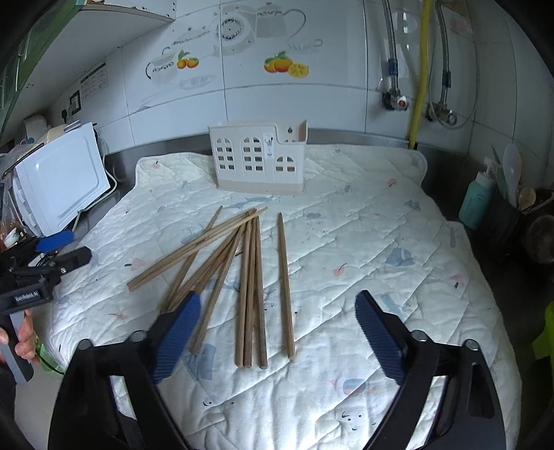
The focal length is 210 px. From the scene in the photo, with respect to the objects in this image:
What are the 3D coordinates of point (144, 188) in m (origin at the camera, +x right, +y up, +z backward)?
(-0.364, 0.129, -0.498)

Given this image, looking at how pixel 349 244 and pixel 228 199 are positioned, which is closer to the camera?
pixel 349 244

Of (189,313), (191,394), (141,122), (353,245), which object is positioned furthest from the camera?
(141,122)

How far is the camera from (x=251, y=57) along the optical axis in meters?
0.353

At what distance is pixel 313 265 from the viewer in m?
0.265

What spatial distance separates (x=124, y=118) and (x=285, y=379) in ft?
2.449

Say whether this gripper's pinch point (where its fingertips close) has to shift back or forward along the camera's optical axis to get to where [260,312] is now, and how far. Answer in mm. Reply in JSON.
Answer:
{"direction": "forward", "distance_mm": 78}

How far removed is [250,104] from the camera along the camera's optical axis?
42.9 centimetres

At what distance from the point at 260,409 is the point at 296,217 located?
0.930ft

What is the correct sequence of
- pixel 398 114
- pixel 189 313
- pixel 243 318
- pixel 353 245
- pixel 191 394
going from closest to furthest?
pixel 189 313
pixel 191 394
pixel 243 318
pixel 353 245
pixel 398 114

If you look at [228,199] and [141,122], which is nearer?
[228,199]

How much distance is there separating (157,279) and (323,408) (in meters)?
0.247

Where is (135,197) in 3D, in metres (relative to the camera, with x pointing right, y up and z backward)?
(-0.369, 0.099, -0.463)

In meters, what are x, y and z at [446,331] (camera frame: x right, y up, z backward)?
(0.190, -0.108, -0.164)

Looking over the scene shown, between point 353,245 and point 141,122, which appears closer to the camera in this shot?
point 353,245

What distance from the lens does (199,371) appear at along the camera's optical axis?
0.525 ft

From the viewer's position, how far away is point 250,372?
0.162m

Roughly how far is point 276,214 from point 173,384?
0.965 ft

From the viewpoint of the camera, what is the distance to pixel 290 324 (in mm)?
197

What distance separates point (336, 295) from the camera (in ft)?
0.741

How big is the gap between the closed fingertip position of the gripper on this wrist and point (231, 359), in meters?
0.100

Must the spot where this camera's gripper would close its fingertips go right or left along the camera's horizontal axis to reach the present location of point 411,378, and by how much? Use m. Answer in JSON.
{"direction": "right", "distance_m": 0.041}

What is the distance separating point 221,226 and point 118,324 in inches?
8.50

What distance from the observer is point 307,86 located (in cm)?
38.5

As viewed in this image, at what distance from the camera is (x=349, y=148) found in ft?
1.398

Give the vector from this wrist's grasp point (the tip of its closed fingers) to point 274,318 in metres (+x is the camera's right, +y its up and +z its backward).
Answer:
(-0.004, -0.049, -0.078)

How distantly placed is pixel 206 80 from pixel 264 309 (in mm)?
510
